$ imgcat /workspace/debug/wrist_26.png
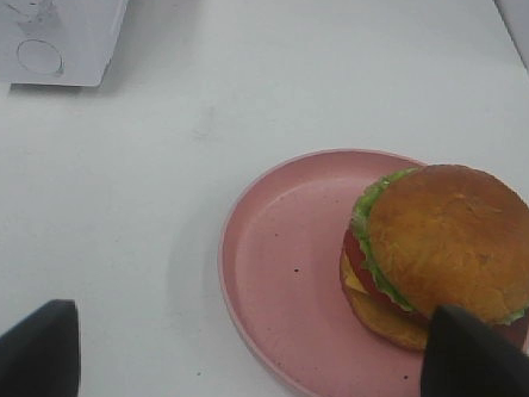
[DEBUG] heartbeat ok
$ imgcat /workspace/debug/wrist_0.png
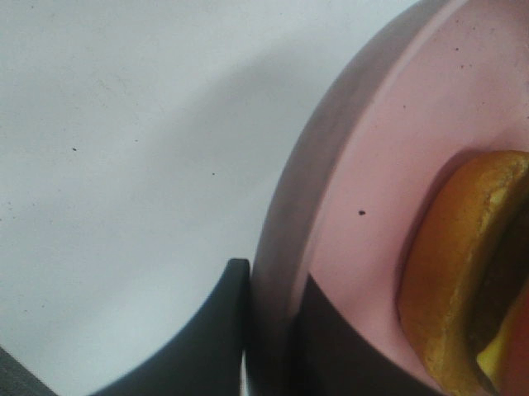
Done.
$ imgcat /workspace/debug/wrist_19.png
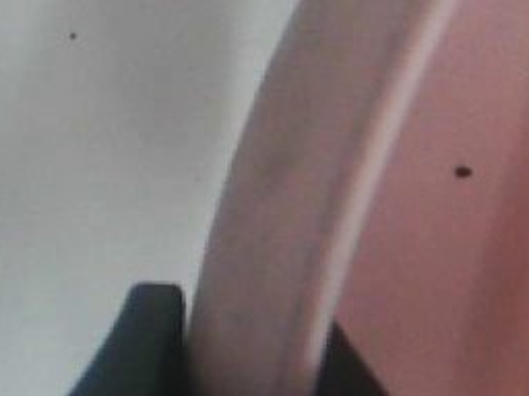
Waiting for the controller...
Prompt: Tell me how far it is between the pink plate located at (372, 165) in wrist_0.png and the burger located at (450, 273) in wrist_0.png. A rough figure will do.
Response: 48 mm

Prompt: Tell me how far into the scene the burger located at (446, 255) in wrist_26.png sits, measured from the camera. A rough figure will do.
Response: About 325 mm.

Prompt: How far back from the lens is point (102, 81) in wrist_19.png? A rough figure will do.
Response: Depth: 197 mm.

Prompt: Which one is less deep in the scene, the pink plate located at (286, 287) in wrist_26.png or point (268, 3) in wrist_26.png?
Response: The pink plate located at (286, 287) in wrist_26.png is closer to the camera.

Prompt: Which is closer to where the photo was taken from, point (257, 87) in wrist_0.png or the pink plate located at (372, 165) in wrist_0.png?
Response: The pink plate located at (372, 165) in wrist_0.png is nearer.

